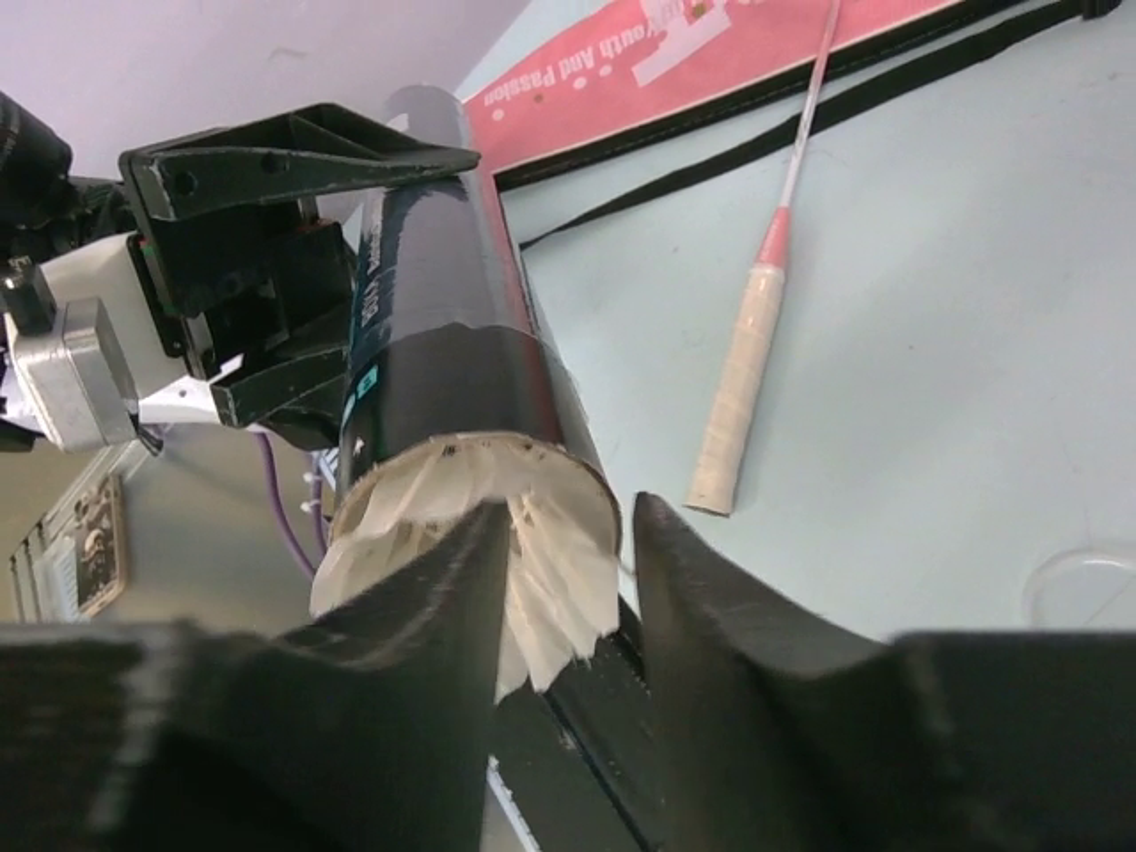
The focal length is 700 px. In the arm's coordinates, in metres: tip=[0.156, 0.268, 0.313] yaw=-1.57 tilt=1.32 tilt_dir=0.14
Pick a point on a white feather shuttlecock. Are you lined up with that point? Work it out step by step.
White feather shuttlecock: at (560, 568)
Spot straight below the gripper: (572, 509)
Offset right in the picture ~ -0.010 m
Offset up in the picture ~ -0.009 m
Picture right, in the arm's axes = (cos(yaw), sin(yaw)) = (cos(-1.57), sin(-1.57)) = (0.001, -1.000)
Picture up, in the arm's axes = (-sin(yaw), cos(yaw)) = (1.000, 0.001)
Move = offset right * picture right + offset up * picture up = -0.010 * (0.001, -1.000) + (-0.009) * (1.000, 0.001) = (-0.009, 0.010) m
Goal = tip + move = (0.156, 0.268) + (-0.009, 0.010) = (0.147, 0.278) m
Distance to move = sqrt((-0.009)**2 + 0.010**2) = 0.013 m
Lined up (within 0.02 m)? 0.013 < 0.02, so yes
